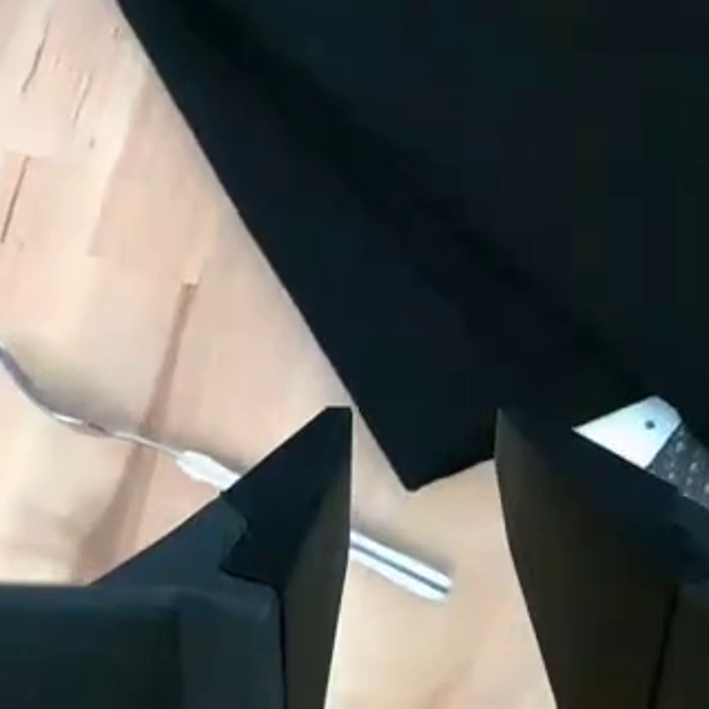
(1) During a right-to-left gripper sweep in the camera's view, is the white paper tag @ (632, 430) reached before or after the gripper's present spot?
Solution: before
(2) Want the white paper tag @ (632, 430) closer to the image centre? Push it from which side, left or right?
Solution: right
